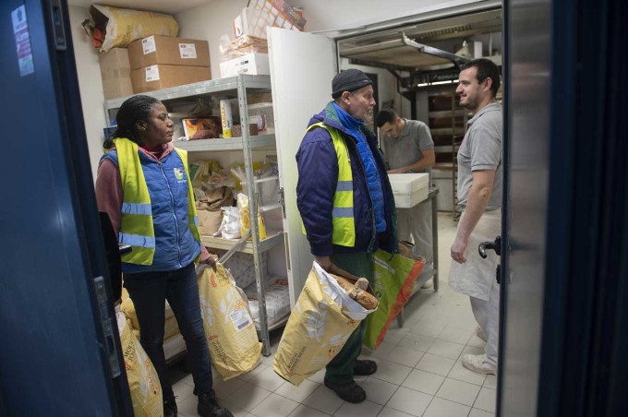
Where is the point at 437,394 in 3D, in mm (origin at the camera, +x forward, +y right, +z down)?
(2371, 679, 1025)

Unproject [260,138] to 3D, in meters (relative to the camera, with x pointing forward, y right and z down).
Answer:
(2.77, -0.34, -0.45)

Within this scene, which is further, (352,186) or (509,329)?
(352,186)

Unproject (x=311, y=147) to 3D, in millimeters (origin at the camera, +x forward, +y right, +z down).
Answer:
(2102, -11, -300)

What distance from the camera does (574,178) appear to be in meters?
0.51

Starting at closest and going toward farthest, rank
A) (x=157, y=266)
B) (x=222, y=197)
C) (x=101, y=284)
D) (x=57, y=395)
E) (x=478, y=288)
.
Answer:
(x=101, y=284) < (x=57, y=395) < (x=157, y=266) < (x=478, y=288) < (x=222, y=197)

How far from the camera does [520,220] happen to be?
854 mm

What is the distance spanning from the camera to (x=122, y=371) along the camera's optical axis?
1032 mm

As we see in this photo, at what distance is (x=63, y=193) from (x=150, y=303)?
4.05 ft

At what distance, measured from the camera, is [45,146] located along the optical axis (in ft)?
3.06

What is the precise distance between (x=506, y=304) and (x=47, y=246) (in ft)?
3.84

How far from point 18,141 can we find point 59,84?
0.88 feet

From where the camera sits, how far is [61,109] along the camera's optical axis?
880 mm

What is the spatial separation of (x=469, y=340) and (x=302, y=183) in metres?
1.73

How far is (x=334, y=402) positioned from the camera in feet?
7.70

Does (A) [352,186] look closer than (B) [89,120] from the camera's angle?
Yes

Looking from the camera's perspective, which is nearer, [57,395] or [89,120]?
[57,395]

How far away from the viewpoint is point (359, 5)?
2.65 metres

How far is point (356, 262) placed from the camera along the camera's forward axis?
221 centimetres

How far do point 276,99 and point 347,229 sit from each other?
929 mm

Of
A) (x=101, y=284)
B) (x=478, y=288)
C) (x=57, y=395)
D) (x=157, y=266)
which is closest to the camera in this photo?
(x=101, y=284)

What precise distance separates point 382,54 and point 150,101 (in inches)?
114

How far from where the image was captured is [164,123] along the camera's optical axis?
6.59ft
